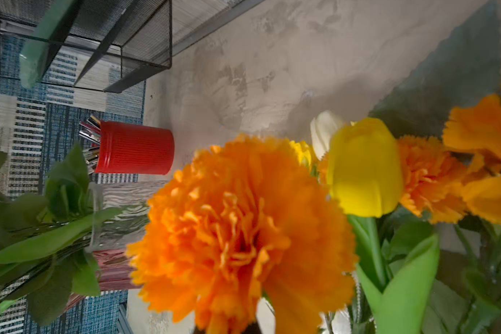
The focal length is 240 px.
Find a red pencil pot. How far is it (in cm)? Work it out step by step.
Position in the image: (137, 149)
Opposite edges: (100, 146), (173, 156)
Size in pixels = √((173 - 100)² + (156 - 146)²) = 74 px
Actual size ≈ 15.1 cm
Distance = focal length × actual size / size in pixels = 240 × 15.1 / 74 = 49.0 cm
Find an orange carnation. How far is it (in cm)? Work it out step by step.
Position in the image: (434, 173)
Opposite edges: (431, 137), (434, 223)
Size in pixels = √((434 - 431)² + (223 - 137)²) = 86 px
Actual size ≈ 4.4 cm
Distance = focal length × actual size / size in pixels = 240 × 4.4 / 86 = 12.3 cm
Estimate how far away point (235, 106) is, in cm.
39.8
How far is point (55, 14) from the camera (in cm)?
36.3
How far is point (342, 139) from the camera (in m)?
0.117
